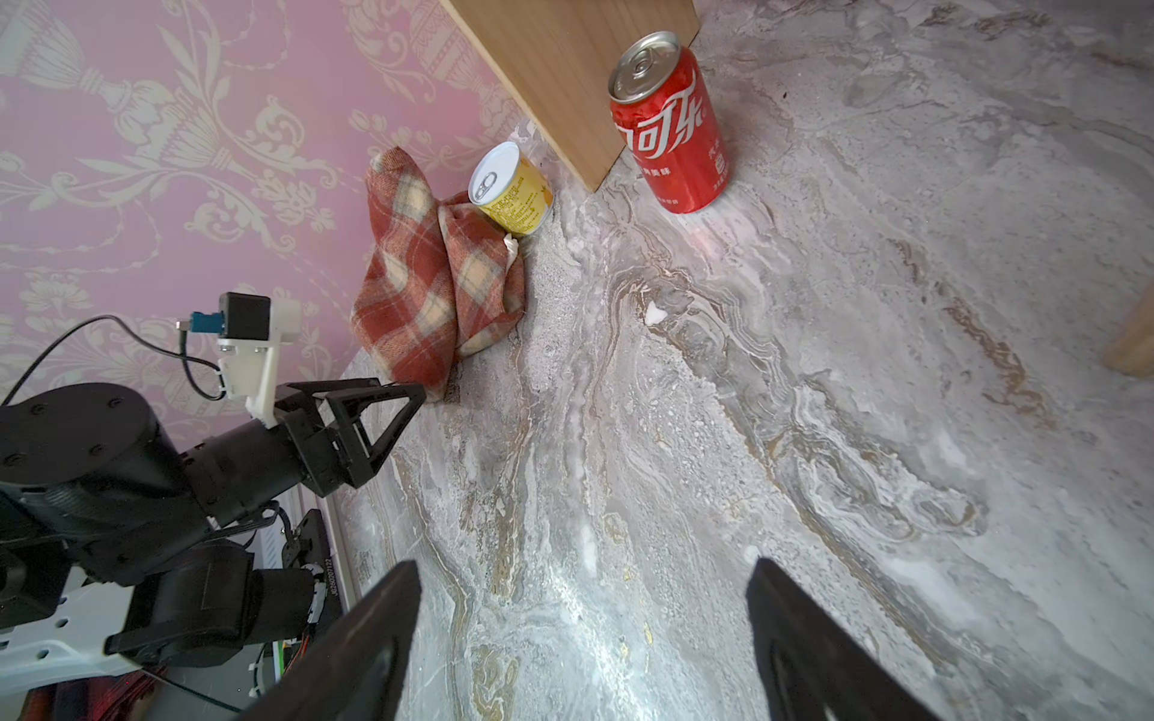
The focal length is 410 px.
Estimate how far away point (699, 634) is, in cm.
24.4
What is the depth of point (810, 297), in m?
0.279
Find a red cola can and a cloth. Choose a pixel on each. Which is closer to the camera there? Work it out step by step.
Red cola can: at (663, 111), depth: about 26.9 cm
Cloth: at (439, 304), depth: about 45.1 cm
Comparison: 26.9 < 45.1
Closer to the camera: red cola can
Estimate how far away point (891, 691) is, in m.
0.060
